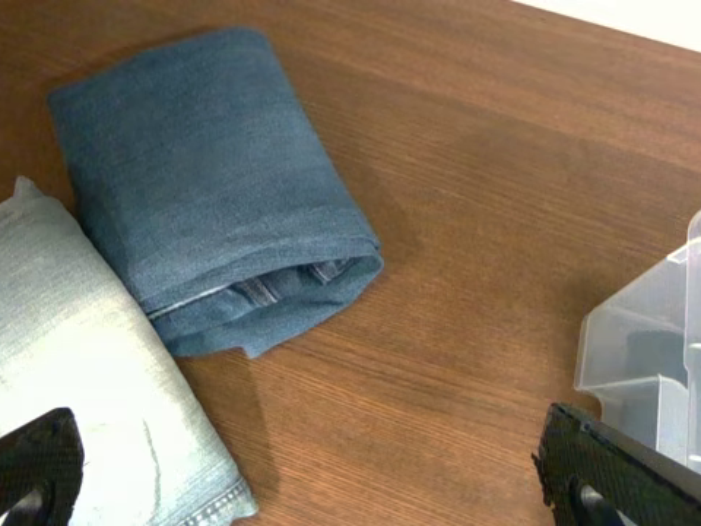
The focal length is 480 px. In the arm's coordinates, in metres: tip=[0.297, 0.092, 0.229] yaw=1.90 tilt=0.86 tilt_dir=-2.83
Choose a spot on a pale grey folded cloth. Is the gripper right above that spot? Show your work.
Pale grey folded cloth: at (38, 382)
Spot straight below the gripper: (302, 454)
Error right in the picture: about -0.159 m
Error up in the picture: about 0.036 m
Picture right, in the arm's axes = (cos(yaw), sin(yaw)) = (cos(1.90), sin(1.90)) = (-0.323, 0.946)
Picture up, in the arm's axes = (-sin(yaw), cos(yaw)) = (-0.946, -0.323)
Move = error right * picture right + error up * picture up = -0.159 * (-0.323, 0.946) + 0.036 * (-0.946, -0.323) = (0.017, -0.162) m
Target = tip + move = (0.297, 0.092) + (0.017, -0.162) = (0.314, -0.070) m
Distance to move = sqrt(0.017^2 + (-0.162)^2) = 0.163 m
Lined up (within 0.02 m)? 0.163 >= 0.02, so no
